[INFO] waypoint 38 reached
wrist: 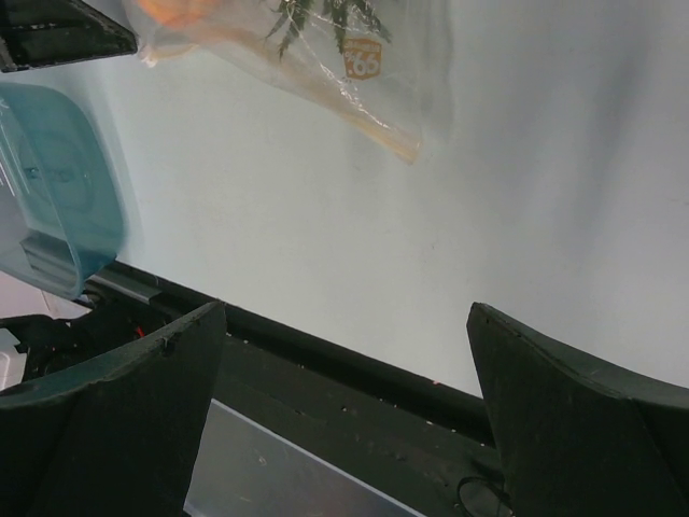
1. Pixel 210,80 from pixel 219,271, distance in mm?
187 millimetres
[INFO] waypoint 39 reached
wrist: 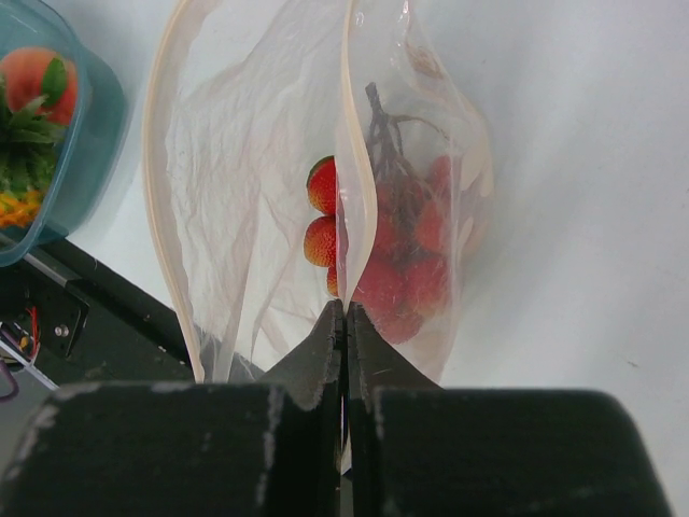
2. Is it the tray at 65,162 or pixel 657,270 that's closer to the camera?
Pixel 657,270
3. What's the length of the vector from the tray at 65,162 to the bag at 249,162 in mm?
162 millimetres
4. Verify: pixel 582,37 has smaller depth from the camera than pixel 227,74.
Yes
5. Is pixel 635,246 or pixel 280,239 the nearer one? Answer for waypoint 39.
Pixel 635,246
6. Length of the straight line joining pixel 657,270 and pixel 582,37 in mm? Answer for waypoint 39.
173 millimetres
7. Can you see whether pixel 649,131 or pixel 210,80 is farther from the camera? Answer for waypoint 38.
Pixel 210,80
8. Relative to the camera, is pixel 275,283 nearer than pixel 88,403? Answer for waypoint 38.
No
